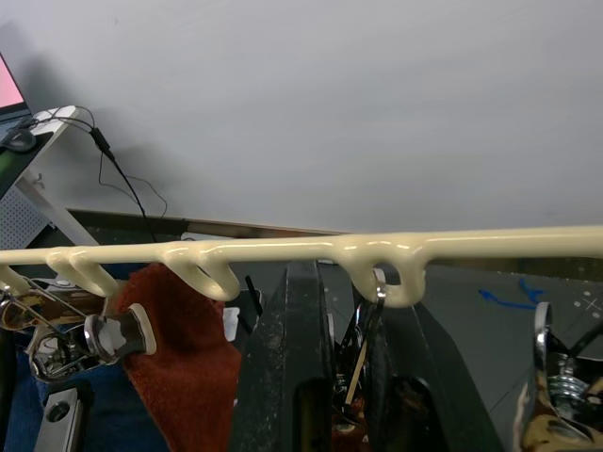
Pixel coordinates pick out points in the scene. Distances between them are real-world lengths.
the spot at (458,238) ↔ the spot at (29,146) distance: 1092 mm
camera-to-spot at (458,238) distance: 66 mm
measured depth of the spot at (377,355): 70 mm
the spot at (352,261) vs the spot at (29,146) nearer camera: the spot at (352,261)
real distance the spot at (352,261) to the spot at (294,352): 19 mm
